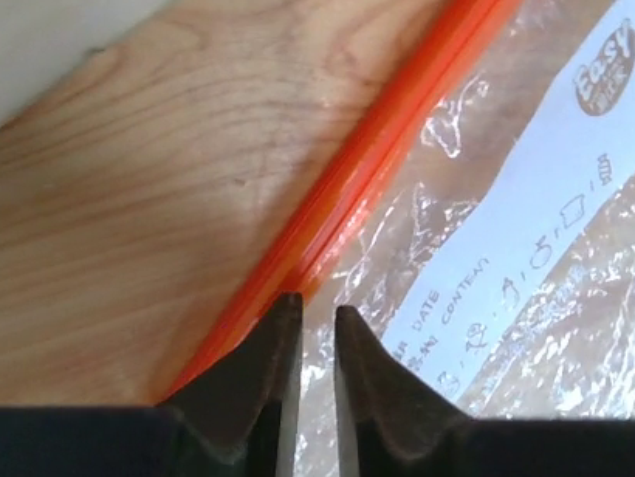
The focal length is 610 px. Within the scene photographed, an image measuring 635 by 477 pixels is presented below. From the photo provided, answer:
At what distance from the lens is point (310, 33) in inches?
5.76

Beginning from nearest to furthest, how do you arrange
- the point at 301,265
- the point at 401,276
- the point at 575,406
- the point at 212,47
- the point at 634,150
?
the point at 212,47 → the point at 301,265 → the point at 401,276 → the point at 634,150 → the point at 575,406

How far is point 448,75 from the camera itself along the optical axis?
6.29 inches

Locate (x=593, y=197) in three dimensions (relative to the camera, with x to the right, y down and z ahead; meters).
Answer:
(0.093, -0.014, 0.204)

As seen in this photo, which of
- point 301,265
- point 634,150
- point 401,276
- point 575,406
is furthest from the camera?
point 575,406

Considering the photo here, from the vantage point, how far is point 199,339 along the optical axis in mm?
162

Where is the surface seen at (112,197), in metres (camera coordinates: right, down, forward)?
(-0.048, -0.010, 0.140)

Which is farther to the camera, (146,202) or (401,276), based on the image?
(401,276)

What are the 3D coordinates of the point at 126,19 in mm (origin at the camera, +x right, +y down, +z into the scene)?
(-26, -29, 81)

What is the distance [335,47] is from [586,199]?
0.11 meters

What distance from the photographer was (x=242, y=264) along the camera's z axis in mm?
160

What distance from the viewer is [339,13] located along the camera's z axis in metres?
0.15

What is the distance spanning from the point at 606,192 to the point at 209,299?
0.455 ft

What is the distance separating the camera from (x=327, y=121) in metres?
0.16

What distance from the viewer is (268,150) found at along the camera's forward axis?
152mm

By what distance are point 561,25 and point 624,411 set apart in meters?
0.16

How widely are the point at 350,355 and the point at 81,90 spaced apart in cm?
8.1

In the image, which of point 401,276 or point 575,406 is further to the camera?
point 575,406

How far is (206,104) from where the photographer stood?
0.14 metres

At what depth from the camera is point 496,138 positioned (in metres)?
0.18

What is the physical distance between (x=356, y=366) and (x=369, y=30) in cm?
9.1

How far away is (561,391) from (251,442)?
0.647ft

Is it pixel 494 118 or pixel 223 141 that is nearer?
pixel 223 141
